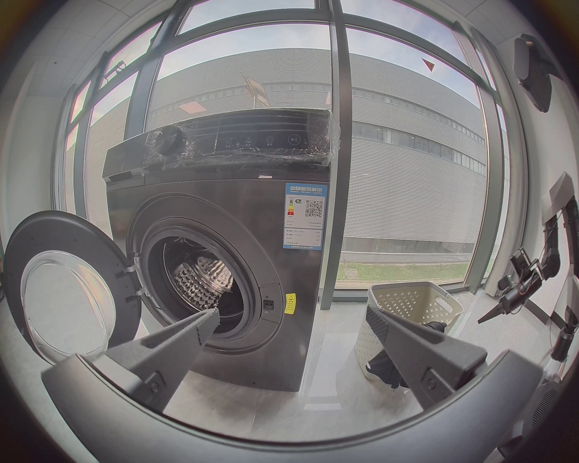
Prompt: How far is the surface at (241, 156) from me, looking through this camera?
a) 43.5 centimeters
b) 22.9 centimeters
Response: b) 22.9 centimeters

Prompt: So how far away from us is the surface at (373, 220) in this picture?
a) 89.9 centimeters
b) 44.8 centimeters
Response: a) 89.9 centimeters

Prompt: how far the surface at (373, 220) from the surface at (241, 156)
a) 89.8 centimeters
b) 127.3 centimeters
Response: a) 89.8 centimeters

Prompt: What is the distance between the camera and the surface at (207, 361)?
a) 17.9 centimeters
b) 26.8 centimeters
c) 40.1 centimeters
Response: c) 40.1 centimeters

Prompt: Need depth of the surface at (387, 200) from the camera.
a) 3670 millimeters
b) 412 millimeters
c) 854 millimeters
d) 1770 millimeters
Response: c) 854 millimeters

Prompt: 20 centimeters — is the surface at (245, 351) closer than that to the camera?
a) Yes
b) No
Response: b) No

